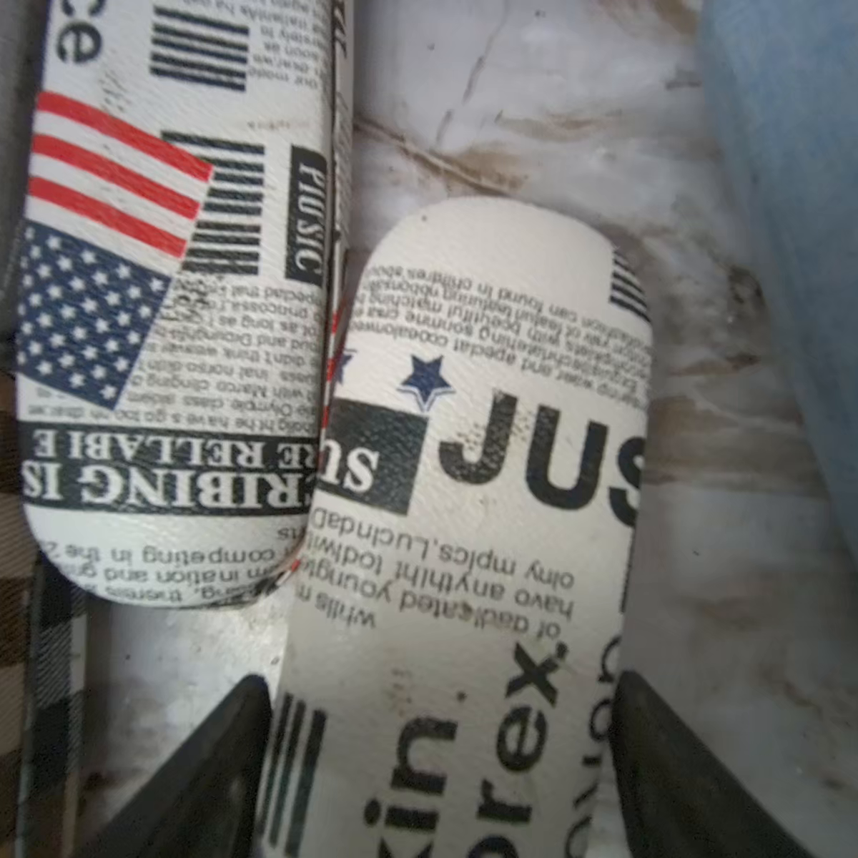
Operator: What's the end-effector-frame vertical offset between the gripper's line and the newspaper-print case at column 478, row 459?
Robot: 4.7 centimeters up
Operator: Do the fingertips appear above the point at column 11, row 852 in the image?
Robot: yes
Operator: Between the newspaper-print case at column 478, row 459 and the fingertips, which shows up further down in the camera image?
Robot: the fingertips
